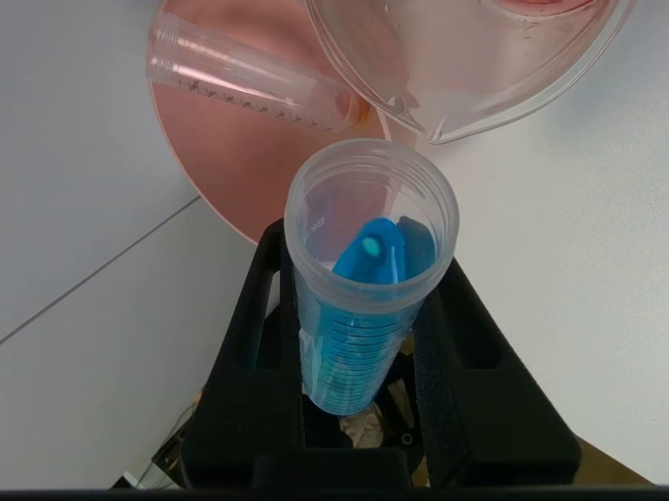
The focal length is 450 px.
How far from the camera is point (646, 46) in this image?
183 mm

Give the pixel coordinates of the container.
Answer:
(464, 77)

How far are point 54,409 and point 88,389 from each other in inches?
1.44

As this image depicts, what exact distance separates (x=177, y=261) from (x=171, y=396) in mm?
261

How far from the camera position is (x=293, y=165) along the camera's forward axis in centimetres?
29.7

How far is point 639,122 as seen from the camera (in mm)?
200

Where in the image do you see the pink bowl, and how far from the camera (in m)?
(234, 167), 0.285 m

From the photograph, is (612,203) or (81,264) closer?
(612,203)

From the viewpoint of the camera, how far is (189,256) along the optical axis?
0.483 m

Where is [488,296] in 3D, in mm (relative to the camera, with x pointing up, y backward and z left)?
(-32, -312, -104)

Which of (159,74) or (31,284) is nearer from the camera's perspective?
(159,74)

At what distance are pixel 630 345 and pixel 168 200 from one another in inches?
14.44

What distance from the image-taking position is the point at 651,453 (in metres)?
0.313

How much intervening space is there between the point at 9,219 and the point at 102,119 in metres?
0.088

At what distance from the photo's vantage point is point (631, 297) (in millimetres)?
253

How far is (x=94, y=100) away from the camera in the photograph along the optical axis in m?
0.284

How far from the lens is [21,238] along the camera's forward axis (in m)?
0.287

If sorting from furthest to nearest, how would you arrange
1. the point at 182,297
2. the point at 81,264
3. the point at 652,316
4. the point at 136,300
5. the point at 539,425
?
the point at 182,297 > the point at 136,300 > the point at 81,264 > the point at 652,316 > the point at 539,425

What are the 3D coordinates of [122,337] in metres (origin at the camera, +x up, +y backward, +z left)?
(-0.090, -0.450, 0.217)
